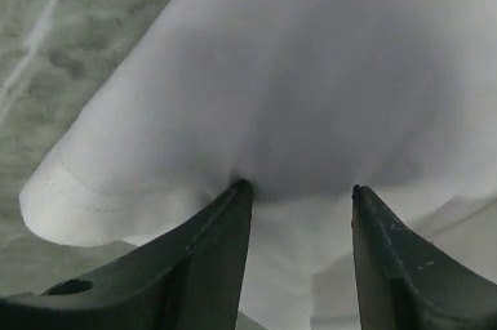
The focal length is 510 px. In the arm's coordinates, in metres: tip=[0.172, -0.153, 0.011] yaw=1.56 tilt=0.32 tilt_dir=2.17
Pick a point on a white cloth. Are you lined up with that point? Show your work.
White cloth: at (424, 14)
Spot straight below the gripper: (292, 176)
Error right in the image ≈ 0.034 m
Error up in the image ≈ 0.051 m
Image right, in the arm's axes = (cos(yaw), sin(yaw)) = (cos(1.56), sin(1.56)) = (0.011, 1.000)
Image up, in the arm's axes = (-sin(yaw), cos(yaw)) = (-1.000, 0.011)
Move = error right × image right + error up × image up = 0.034 × (0.011, 1.000) + 0.051 × (-1.000, 0.011) = (-0.051, 0.035) m
Target = tip + move = (0.172, -0.153) + (-0.051, 0.035) = (0.121, -0.118) m
Distance to move = √((-0.051)² + 0.035²) = 0.062 m
Lined up (within 0.02 m)? 0.062 ≥ 0.02, so no
